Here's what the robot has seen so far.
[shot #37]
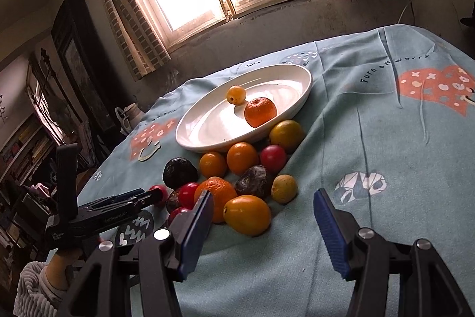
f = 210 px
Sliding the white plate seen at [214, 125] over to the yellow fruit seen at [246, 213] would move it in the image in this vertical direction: down.
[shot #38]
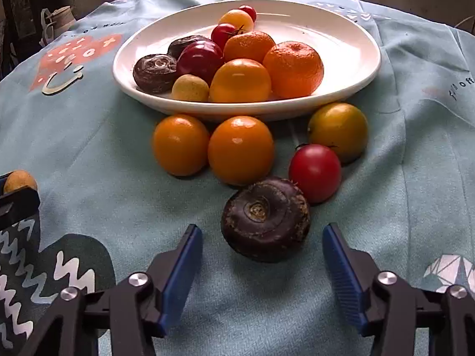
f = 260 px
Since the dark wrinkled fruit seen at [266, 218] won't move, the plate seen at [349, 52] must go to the left in the image to meet it.
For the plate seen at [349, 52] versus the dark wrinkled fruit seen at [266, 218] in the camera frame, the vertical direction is up.
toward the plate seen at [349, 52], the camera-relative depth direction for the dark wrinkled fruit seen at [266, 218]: farther
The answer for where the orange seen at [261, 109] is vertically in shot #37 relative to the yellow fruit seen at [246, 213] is up.
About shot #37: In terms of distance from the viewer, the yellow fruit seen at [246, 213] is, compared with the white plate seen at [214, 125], closer.
